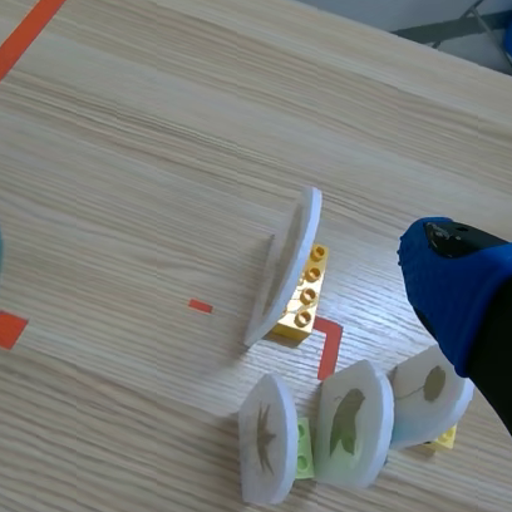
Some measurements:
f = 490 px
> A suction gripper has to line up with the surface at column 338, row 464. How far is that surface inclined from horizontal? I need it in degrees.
87°
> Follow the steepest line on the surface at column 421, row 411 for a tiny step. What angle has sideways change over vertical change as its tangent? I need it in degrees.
17°
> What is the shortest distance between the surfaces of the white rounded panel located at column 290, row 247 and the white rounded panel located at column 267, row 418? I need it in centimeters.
2.9 cm
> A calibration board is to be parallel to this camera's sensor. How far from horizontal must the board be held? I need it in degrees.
26°
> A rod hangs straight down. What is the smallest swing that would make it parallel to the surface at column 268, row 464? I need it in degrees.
5°
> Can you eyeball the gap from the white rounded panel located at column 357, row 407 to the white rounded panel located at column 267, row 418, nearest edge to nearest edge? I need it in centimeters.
3.4 cm
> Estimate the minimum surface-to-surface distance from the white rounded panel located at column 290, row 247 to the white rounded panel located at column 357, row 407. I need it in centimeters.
4.8 cm
